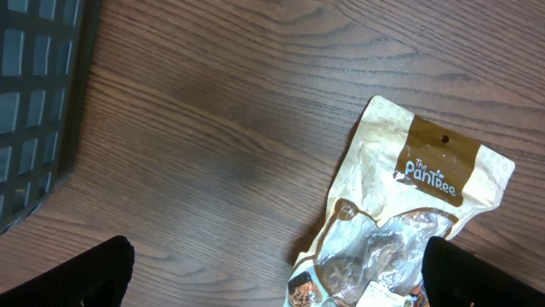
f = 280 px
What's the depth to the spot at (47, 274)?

2.5 in

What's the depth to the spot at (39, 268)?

12.2 in

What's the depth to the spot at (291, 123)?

10.2 in

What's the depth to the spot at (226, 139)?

10.5 in

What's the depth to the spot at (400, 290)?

10.7 in

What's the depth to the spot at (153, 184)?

11.0 in

